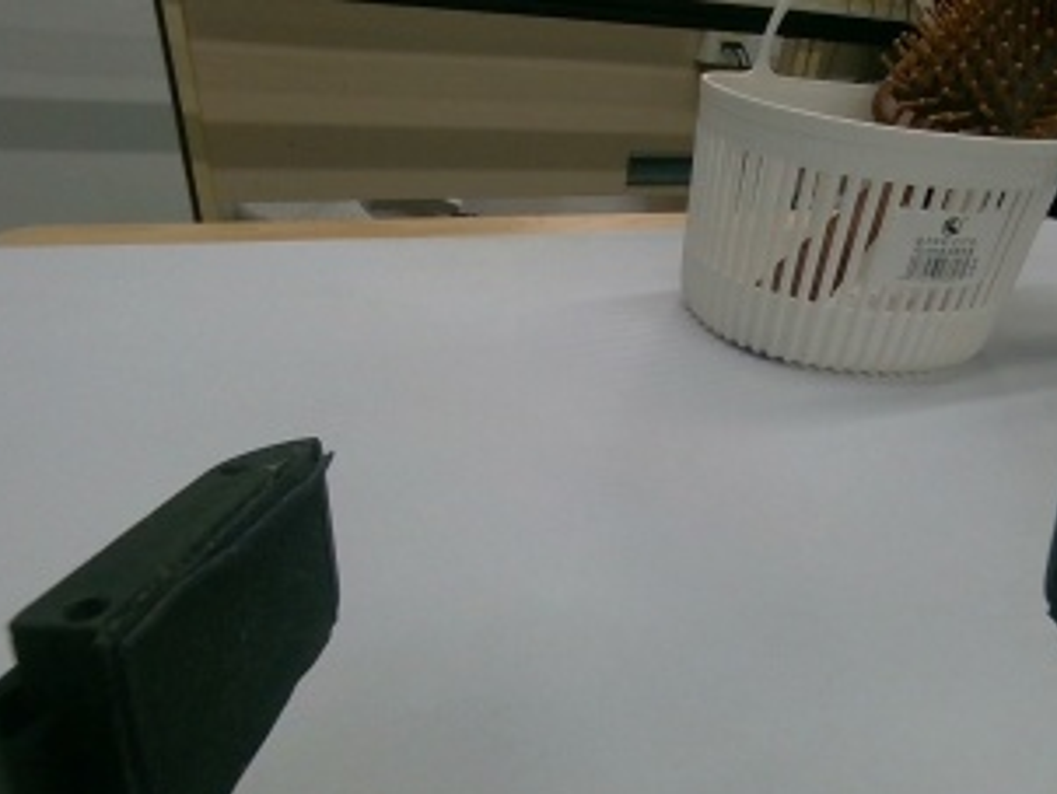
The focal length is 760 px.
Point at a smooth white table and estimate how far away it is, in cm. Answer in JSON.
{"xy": [481, 421], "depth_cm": 26.4}
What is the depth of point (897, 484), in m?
0.257
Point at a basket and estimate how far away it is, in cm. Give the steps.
Pixel: (845, 264)
Edge pixels: (698, 143), (1009, 288)
Span in pixels = √((1009 - 698)² + (288 - 143)²) = 343 px
True span ≈ 14.1 cm
Distance = focal length × true span / span in pixels = 760 × 14.1 / 343 = 31.2 cm
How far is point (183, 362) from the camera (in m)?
0.278
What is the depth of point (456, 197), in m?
1.471
